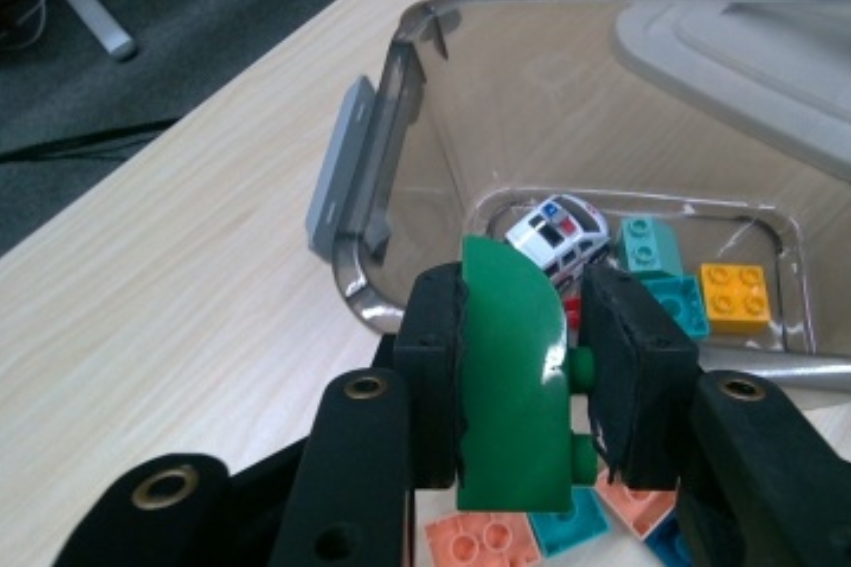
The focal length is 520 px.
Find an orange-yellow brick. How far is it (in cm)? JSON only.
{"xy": [738, 292], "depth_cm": 26.5}
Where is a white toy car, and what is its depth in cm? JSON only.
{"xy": [562, 231], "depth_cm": 27.0}
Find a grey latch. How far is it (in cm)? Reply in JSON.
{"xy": [337, 176], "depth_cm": 21.0}
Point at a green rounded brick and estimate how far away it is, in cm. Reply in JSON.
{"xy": [515, 380], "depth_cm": 9.2}
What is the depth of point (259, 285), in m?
0.33
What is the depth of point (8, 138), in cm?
130.1
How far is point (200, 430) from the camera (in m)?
0.29
